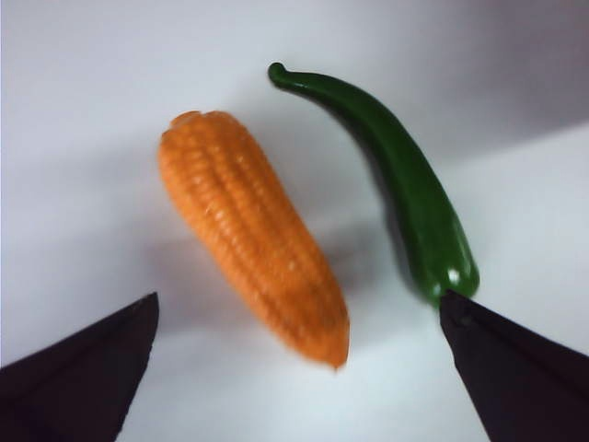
real distance the corn @ (250, 231) to pixel (436, 15) (centimeters) = 18.5
depth to pixel (20, 79) (centimeters) = 23.4
farther from camera (pixel (531, 274) vs the corn @ (250, 231)) = pixel (531, 274)
